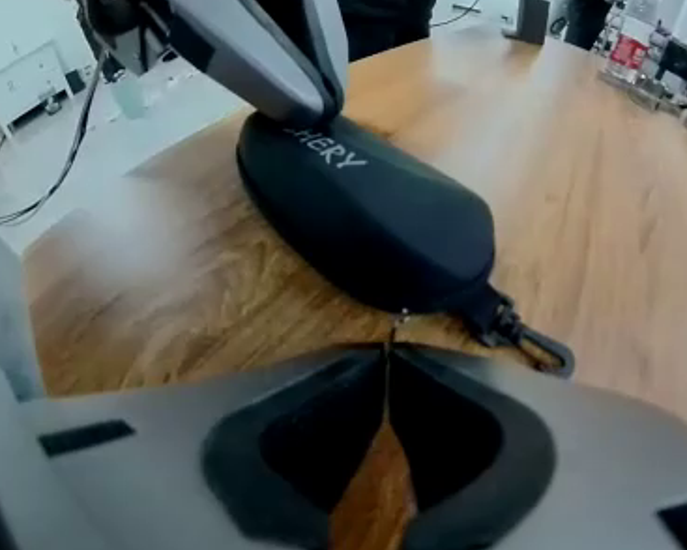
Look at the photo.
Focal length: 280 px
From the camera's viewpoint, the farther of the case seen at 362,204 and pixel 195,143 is pixel 195,143.
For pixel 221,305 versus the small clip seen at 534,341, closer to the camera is the small clip seen at 534,341.
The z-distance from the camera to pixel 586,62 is 33.4 centimetres.
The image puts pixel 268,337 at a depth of 13.0 centimetres.
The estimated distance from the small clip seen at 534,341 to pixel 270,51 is 17.2 centimetres.
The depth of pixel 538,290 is 12.8 centimetres.
